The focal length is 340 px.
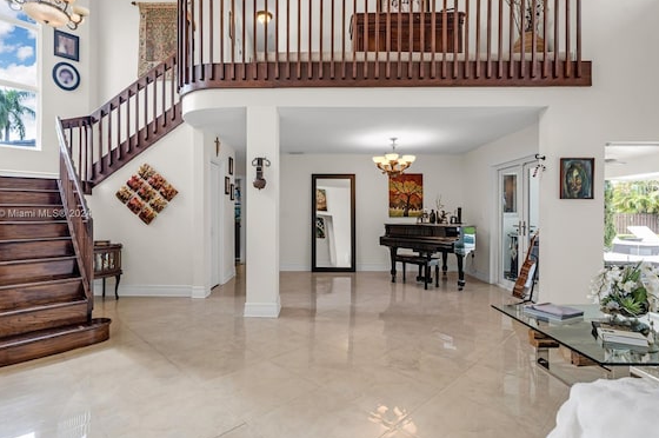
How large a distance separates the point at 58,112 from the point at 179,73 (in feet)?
9.47

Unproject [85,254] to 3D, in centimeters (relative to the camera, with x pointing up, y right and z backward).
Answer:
(-34, -235, -321)

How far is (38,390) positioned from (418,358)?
107 inches

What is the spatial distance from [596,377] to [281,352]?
2347 mm

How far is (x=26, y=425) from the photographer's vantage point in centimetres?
183

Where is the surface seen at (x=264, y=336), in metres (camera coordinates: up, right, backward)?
(-1.12, -0.63, -3.26)

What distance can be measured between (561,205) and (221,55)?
3.86 meters

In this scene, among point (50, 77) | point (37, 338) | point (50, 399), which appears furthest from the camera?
point (50, 77)

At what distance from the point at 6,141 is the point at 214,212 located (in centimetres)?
315

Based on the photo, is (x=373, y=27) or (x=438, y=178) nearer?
(x=373, y=27)

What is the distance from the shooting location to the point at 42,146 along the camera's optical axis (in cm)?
515

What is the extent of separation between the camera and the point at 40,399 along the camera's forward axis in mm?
2094

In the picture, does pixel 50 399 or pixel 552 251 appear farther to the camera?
pixel 552 251

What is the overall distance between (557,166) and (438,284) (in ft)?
8.52

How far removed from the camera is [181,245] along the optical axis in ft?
15.6

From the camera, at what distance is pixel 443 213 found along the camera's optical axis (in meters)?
6.30

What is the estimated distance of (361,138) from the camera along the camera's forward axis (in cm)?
524

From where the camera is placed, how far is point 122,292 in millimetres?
4773

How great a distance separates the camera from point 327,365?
2.67 meters

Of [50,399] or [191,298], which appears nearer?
[50,399]

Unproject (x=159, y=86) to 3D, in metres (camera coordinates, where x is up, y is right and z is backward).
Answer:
(2.23, -2.87, -5.62)

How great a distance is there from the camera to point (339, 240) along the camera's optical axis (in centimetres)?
677

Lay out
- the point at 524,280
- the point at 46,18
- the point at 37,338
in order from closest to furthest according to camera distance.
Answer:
the point at 37,338, the point at 46,18, the point at 524,280
